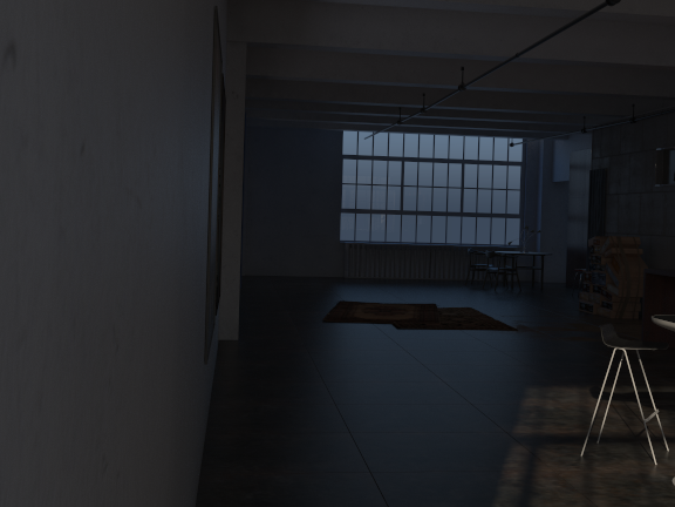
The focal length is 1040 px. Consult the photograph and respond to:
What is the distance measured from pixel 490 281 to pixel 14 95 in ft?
75.4

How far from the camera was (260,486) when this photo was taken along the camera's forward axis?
5.72 m

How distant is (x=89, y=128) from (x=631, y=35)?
12.2 meters

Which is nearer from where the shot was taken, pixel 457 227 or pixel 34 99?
pixel 34 99

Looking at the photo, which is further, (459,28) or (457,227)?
(457,227)

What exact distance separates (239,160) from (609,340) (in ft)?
21.1

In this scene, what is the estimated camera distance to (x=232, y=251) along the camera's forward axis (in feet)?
40.2

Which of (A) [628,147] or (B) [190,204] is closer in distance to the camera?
(B) [190,204]

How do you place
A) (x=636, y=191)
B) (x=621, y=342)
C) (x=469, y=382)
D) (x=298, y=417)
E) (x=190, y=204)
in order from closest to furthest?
(x=190, y=204) < (x=621, y=342) < (x=298, y=417) < (x=469, y=382) < (x=636, y=191)

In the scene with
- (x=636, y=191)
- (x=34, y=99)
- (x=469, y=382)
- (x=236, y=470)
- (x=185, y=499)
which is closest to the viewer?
(x=34, y=99)

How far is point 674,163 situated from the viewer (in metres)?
16.0

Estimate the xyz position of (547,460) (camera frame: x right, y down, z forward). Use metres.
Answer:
(1.31, 1.29, 6.41)

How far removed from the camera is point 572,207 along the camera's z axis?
77.9 feet

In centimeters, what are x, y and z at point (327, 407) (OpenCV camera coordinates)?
(-7, 119, 808)

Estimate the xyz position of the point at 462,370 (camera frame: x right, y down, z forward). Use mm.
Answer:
(1236, 1152, 10213)

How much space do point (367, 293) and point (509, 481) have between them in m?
14.2

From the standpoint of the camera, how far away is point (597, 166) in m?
19.2

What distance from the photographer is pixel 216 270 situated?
8451 mm

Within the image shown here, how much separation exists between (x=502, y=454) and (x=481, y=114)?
14144mm

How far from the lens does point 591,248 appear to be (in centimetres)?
1744

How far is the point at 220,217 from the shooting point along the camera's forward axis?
1080 cm

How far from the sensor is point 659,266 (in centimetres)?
1621

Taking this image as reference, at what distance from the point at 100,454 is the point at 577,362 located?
10.1m
